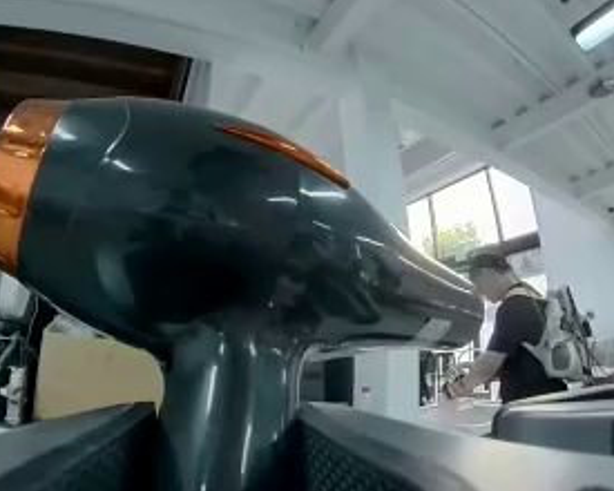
[request] How far off is the spot at pixel 400,405 from the spot at pixel 427,164, in m? Return JSON.
[reply] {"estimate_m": 6.12}
[request] So how far away from us is the spot at pixel 50,293 in this picture, in m? Return JSON.
[reply] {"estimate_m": 0.08}
[request] Give me the range from the camera to the spot at pixel 400,405. Measure in m. Return JSON.
[reply] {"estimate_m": 1.55}
[request] Could you tell me how far apart the spot at pixel 378,101 and the spot at pixel 121,251 really are, in m? Return JSON.
[reply] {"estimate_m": 2.23}
[request] the spot at pixel 434,179 or the spot at pixel 246,63 nearer to camera
Return JSON.
[reply] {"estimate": "spot at pixel 246,63"}
[request] Checking: how far is the spot at pixel 121,251 from my camera right now, in m? Return JSON.
[reply] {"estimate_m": 0.08}
[request] More than 2.8 m between the camera and the spot at pixel 427,164? Return JSON.
[reply] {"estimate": true}
[request] What depth would a depth sensor at the camera report for the spot at pixel 378,101, in m? Return JSON.
[reply] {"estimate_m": 2.06}
